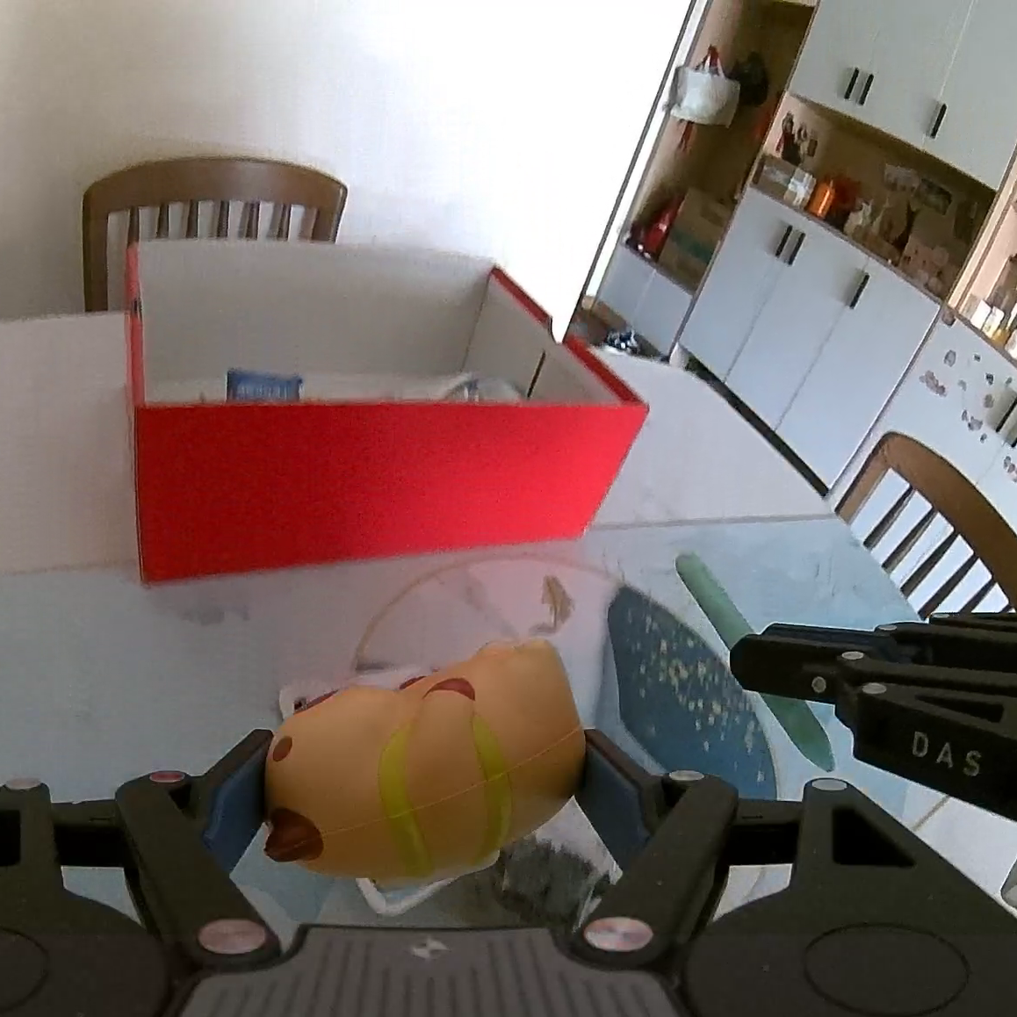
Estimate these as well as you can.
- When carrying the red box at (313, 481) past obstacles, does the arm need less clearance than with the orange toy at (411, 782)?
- No.
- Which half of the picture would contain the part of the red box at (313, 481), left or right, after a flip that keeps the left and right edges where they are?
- Left.
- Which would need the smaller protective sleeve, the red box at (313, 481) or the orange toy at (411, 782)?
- The orange toy.
